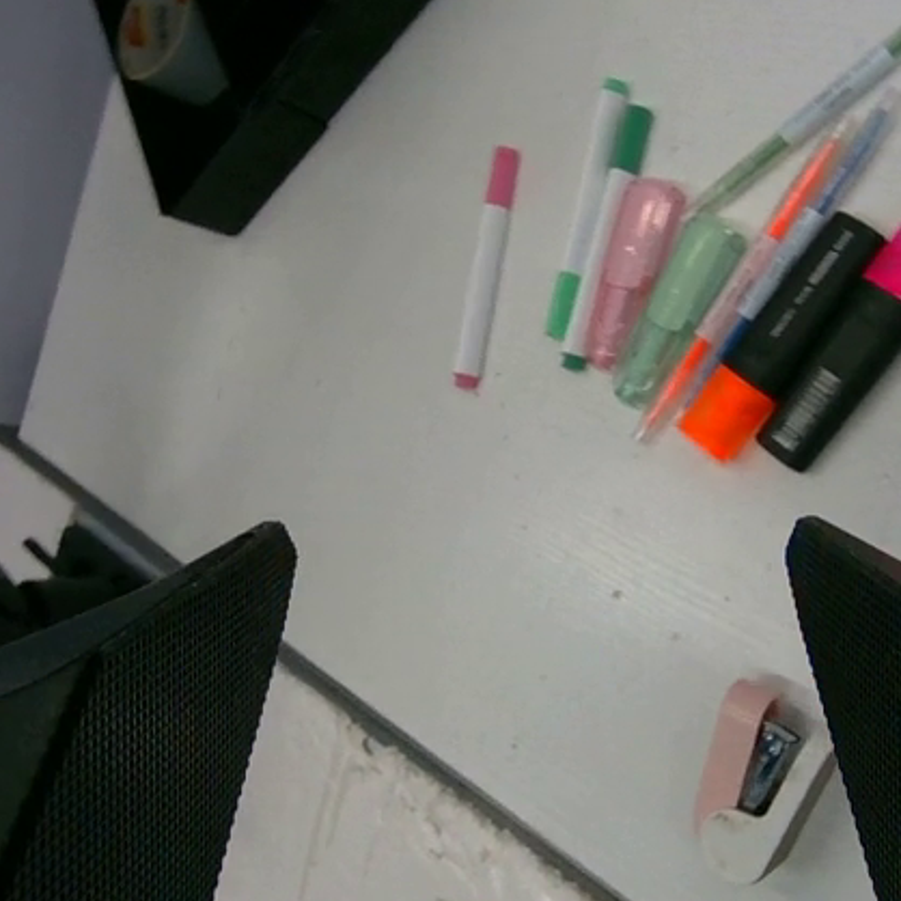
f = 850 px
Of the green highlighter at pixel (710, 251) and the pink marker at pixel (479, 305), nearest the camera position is the green highlighter.
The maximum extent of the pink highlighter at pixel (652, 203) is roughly 8.8 cm.
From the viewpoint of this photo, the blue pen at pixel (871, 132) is 33.1 cm away.
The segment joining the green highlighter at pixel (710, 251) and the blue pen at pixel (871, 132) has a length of 7.7 cm.
